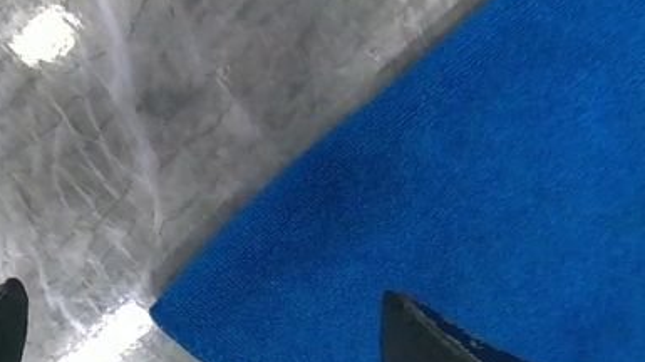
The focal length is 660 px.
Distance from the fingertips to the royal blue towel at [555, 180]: eleven centimetres.
